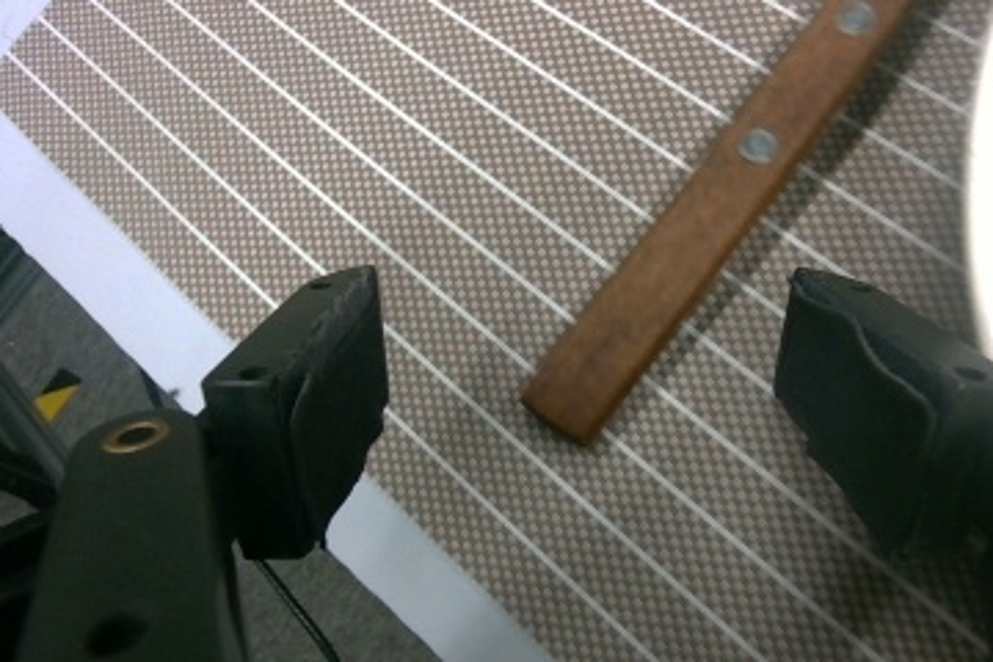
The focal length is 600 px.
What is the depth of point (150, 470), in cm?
6.4
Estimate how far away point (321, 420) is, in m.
0.080
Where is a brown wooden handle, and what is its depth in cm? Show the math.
Position in the image: (597, 359)
Opposite edges: (689, 182), (748, 228)
Apparent size = √((748 - 689)² + (228 - 182)²) = 75 px
Real size ≈ 1.3 cm
Distance = focal length · real size / apparent size = 600 · 1.3 / 75 = 10.4 cm
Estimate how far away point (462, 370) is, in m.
0.121
